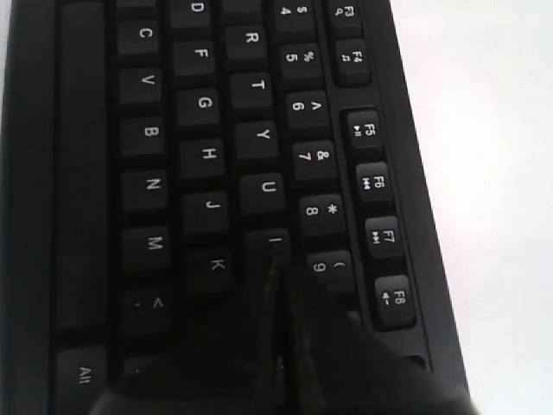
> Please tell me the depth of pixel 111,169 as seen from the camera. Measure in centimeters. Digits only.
14.2
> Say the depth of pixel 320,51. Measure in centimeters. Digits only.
15.9
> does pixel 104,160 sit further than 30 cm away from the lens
No
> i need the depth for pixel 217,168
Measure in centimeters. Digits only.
14.4
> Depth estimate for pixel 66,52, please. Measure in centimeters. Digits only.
15.2
